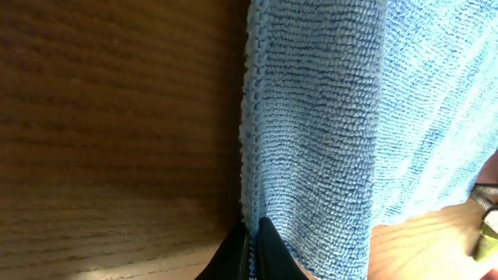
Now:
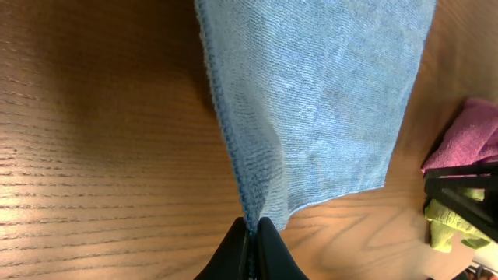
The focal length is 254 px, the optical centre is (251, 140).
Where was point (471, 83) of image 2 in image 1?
out of view
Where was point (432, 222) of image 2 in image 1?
[484, 237]
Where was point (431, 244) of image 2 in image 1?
[476, 258]
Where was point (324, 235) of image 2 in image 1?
[389, 266]
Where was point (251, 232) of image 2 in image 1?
on the gripper
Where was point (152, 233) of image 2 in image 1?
out of view
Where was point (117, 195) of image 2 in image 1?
[157, 267]
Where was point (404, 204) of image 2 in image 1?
[467, 222]
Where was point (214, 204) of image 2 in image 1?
hidden
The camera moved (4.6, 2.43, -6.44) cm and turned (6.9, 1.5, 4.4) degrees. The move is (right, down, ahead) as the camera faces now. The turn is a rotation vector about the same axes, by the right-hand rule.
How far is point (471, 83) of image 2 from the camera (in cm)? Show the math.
Same point in image 1: out of view, so can't triangulate
Estimated depth ≈ 40.6 cm
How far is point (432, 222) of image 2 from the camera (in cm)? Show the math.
Same point in image 1: (484, 237)
Lens distortion: small
Corrected for the turn = (484, 237) rotated by (-6.9, -1.5, -4.4) degrees = (491, 252)
Parallax in x = 491 - 432 = 59 px
Pixels from centre = 491 - 251 = 240 px
Depth = (focal length × move right - pixels from centre × move ahead) / parallax = (254 × 4.6 - 240 × (-6.44)) / 59 = (1168.4 - (-1545.6)) / 59 = 2714 / 59 = 46.0 cm
